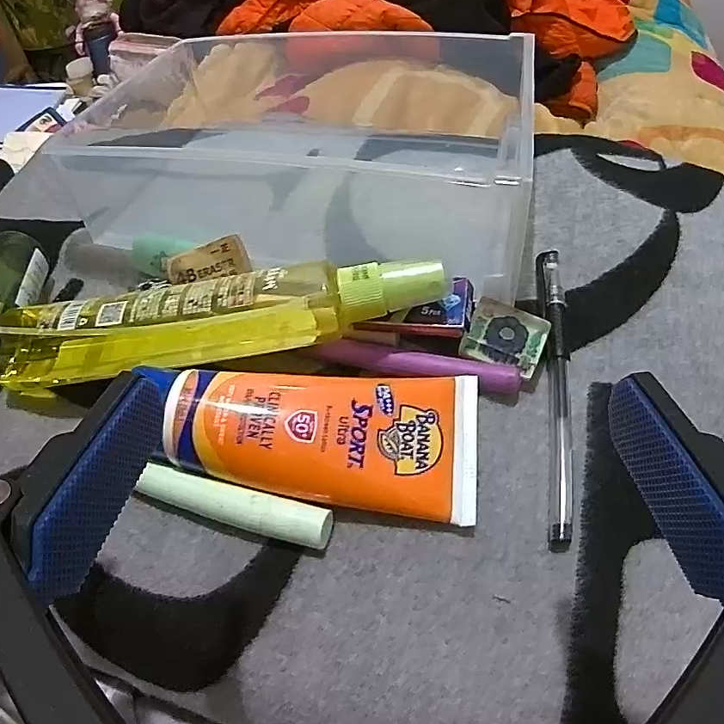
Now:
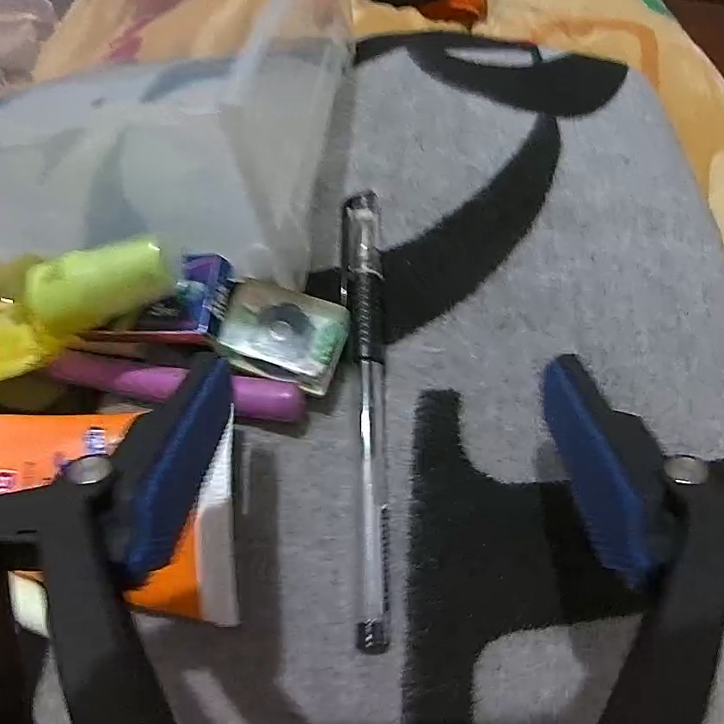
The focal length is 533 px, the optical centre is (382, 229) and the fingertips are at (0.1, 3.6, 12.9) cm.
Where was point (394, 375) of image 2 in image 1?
[574, 370]
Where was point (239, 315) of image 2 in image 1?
[477, 321]
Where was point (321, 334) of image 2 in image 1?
[532, 338]
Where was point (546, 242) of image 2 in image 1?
[671, 294]
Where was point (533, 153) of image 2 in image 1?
[663, 235]
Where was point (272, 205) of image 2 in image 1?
[509, 251]
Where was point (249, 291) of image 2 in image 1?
[483, 305]
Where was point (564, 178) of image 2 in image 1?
[683, 254]
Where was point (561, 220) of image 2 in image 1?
[681, 281]
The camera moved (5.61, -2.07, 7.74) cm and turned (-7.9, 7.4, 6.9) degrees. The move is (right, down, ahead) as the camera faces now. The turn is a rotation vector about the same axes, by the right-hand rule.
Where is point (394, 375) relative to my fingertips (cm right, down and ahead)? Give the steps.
Same point in image 1: (574, 370)
Lens distortion: too large to triangulate
Depth ≈ 15.3 cm
Right of the camera = (x - centre x) × depth / focal length = (394 - 382) × 15.3 / 533 = 0.3 cm
Down from the camera = (y - centre y) × depth / focal length = (375 - 229) × 15.3 / 533 = 4.2 cm
Offset = (right, down, depth) - fingertips = (0.3, 4.2, 15.3) - (0.1, 3.6, 12.9) = (0.2, 0.6, 2.4) cm
Between the fingers? no
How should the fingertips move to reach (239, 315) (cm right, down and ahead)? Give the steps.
Same point in image 1: (477, 321)
Lens distortion: small
With the camera's turn undone = (477, 321) rotated by (7.9, -7.4, -6.9) degrees = (412, 238)
Shift in x = 412 - 239 = 173 px
Pixels from centre = 412 - 382 = 30 px
Depth = (focal length × move right - pixels from centre × move ahead) / shift = (533 × 5.61 - 30 × 7.74) / 173 = (2990.13 - 232.2) / 173 = 2757.93 / 173 = 15.9 cm
Right of the camera ≈ -4.5 cm
Down from the camera ≈ 2.7 cm
Offset = (right, down, depth) - fingertips = (-4.5, 2.7, 15.9) - (0.1, 3.6, 12.9) = (-4.6, -0.9, 3.0) cm
Between the fingers? no
